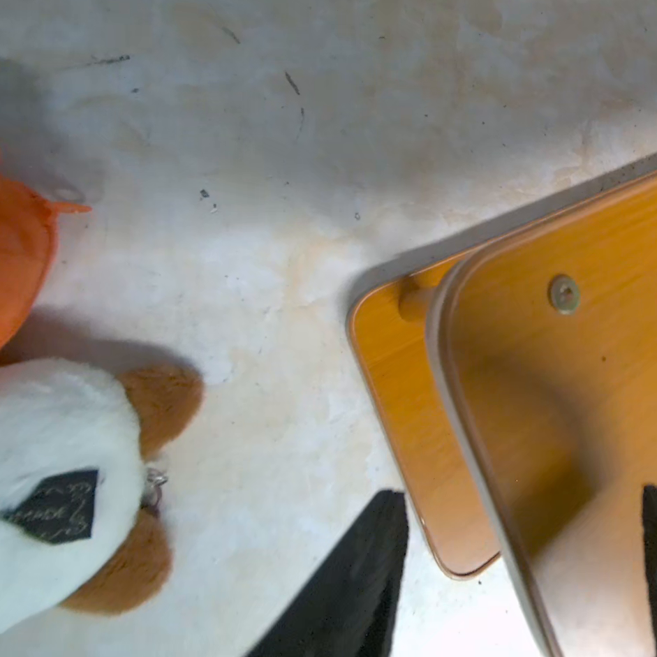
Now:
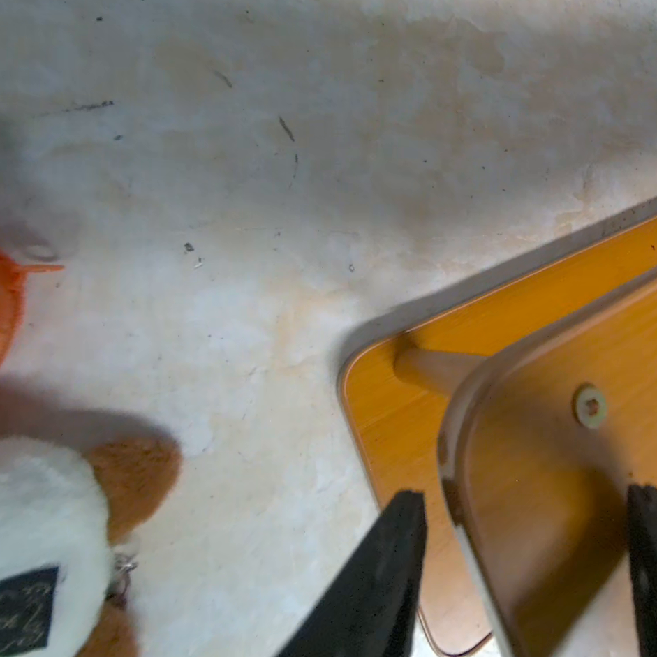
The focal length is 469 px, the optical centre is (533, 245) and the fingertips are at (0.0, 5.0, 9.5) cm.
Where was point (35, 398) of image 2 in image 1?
[70, 328]
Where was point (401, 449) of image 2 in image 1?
[407, 384]
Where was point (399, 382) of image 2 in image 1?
[404, 322]
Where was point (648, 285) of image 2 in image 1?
[621, 192]
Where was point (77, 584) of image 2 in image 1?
[115, 486]
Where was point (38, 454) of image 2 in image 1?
[75, 373]
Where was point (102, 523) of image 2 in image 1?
[134, 436]
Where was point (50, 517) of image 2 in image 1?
[88, 425]
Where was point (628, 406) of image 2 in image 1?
[601, 299]
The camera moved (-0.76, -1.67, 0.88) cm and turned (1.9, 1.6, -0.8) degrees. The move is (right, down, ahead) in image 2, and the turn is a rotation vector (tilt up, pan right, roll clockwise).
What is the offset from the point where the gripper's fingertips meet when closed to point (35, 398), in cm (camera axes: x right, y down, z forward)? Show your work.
Match in image 1: (70, 328)
Lens distortion: small
Corrected for the turn = (70, 328) rotated by (-1.9, -1.6, 0.8) degrees = (39, 340)
Shift in y = 340 - 398 = -58 px
Pixels from centre = 340 - 245 = 95 px
Depth = (focal length * move down - pixels from centre * move ahead) / shift = (469 * (-1.67) - 95 * 0.88) / (-58) = (-783.23 - 83.6) / (-58) = -866.83 / (-58) = 14.9 cm
Right of the camera: about -15.9 cm
Down from the camera: about 4.6 cm
Offset = (right, down, depth) - fingertips = (-15.9, 4.6, 14.9) - (0.0, 5.0, 9.5) = (-15.9, -0.4, 5.4) cm
Between the fingers? no
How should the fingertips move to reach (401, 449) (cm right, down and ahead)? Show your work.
Match in image 1: (407, 384)
Lens distortion: small, but non-square pixels can throw off triangulation
Depth: about 20.5 cm
Right of the camera: about -5.8 cm
Down from the camera: about 8.3 cm
Offset = (right, down, depth) - fingertips = (-5.8, 8.3, 20.5) - (0.0, 5.0, 9.5) = (-5.8, 3.3, 11.0) cm
Between the fingers? no
